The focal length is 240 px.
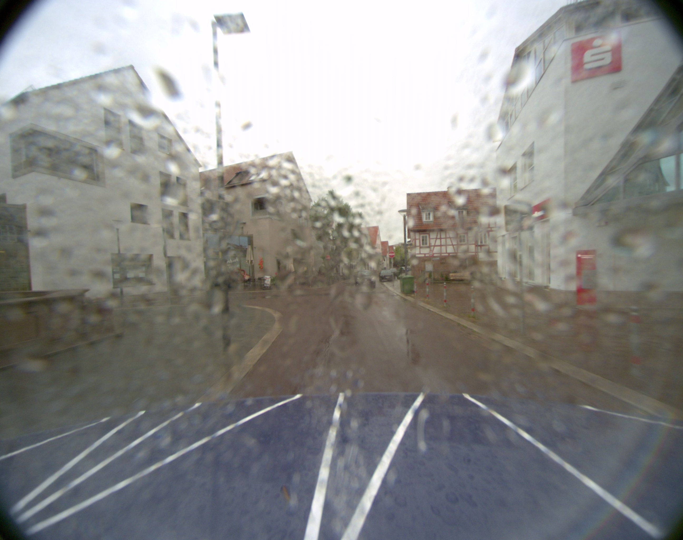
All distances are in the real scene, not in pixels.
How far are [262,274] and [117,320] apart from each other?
18.6 m

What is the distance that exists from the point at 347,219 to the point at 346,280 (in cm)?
971

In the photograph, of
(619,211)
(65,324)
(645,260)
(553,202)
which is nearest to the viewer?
(65,324)

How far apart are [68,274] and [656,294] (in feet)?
86.0

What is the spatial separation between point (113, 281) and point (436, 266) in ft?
89.7

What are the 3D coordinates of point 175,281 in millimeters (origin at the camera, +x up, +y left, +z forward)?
(-769, 14305, 20501)

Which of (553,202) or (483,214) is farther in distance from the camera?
(483,214)

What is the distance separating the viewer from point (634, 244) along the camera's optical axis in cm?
738

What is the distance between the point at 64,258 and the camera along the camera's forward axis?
541 inches

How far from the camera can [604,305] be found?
25.2 feet

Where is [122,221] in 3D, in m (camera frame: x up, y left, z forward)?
(3.49, 15.01, 16.32)

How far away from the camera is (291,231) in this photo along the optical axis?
96.7 ft

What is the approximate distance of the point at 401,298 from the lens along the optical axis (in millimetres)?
13562

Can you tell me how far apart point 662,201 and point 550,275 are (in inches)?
153

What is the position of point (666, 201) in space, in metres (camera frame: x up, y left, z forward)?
(1.81, -8.19, 6.07)

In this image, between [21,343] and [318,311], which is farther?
[318,311]

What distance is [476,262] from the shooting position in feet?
83.1

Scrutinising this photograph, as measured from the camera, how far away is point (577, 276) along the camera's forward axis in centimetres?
788

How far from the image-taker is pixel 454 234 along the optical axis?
25621 millimetres

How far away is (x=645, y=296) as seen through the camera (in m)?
7.36

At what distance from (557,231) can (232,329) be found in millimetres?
11297

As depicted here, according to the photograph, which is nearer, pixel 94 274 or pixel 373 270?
pixel 94 274

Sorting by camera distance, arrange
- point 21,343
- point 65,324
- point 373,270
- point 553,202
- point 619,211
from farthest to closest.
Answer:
point 373,270 > point 553,202 > point 619,211 > point 65,324 > point 21,343
